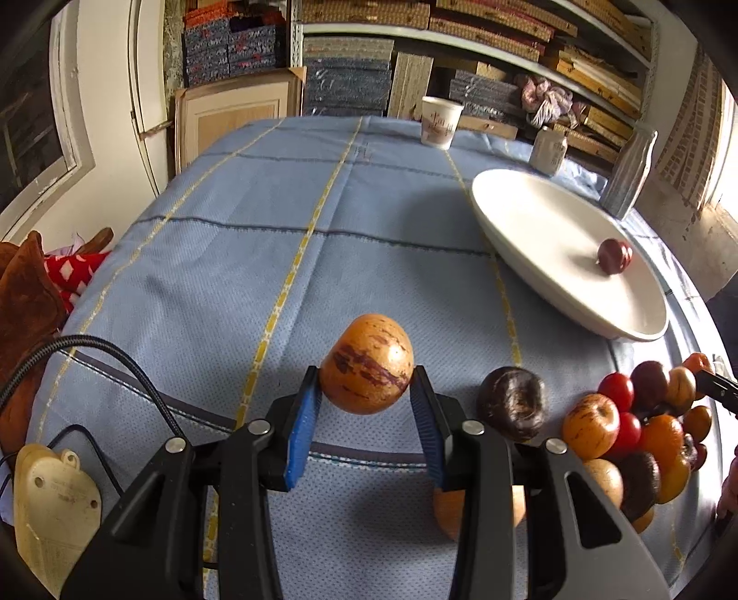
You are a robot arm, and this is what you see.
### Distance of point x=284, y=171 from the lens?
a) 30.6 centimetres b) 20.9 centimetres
a

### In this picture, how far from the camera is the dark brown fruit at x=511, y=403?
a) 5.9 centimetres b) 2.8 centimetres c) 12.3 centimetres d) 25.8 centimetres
c

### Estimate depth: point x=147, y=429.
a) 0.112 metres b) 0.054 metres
a

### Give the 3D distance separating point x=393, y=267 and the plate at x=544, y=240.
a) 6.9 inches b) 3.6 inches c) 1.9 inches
a

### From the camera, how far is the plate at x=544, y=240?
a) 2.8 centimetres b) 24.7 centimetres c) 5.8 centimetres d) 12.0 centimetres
b

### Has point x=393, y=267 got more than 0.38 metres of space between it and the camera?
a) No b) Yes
a

